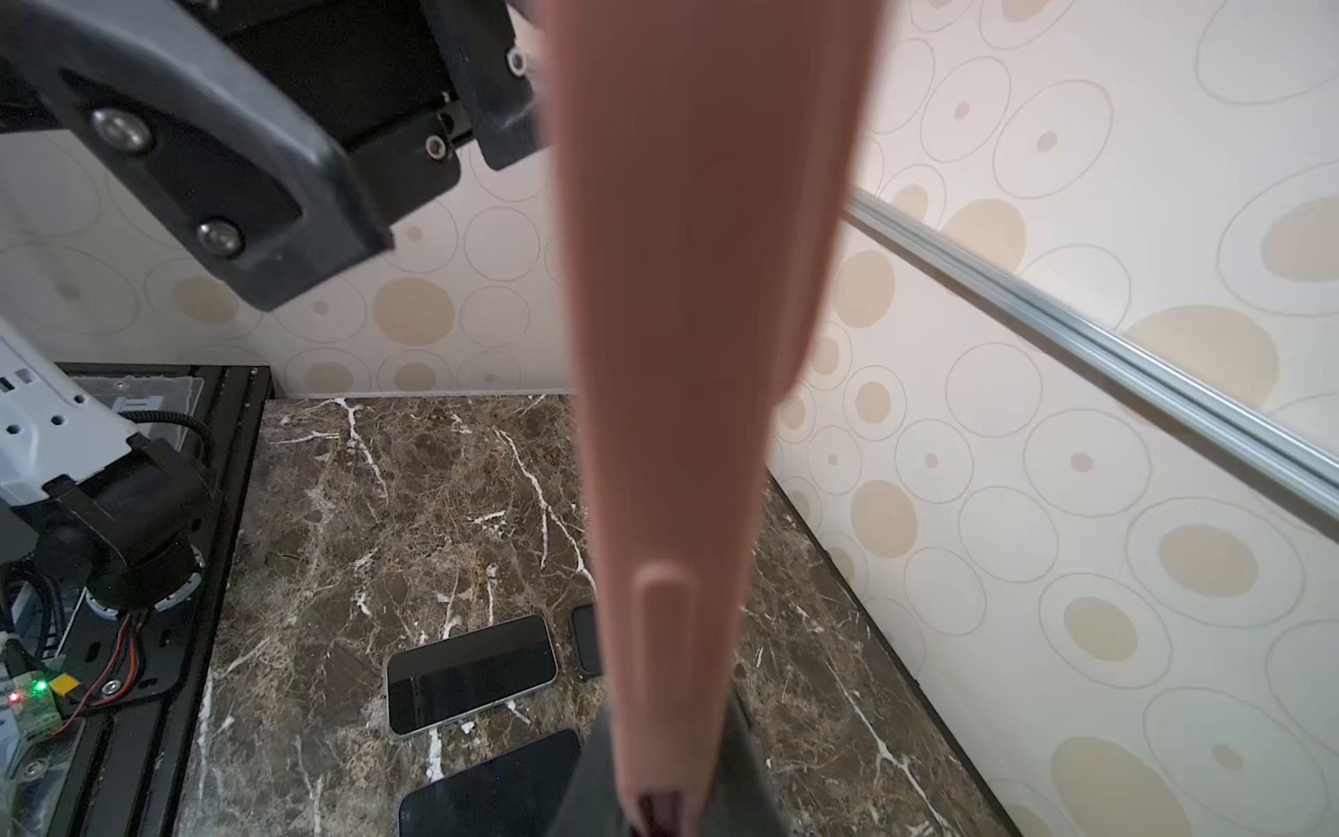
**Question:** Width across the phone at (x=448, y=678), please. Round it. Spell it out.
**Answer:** Seven centimetres.

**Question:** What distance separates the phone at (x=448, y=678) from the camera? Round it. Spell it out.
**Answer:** Forty-four centimetres.

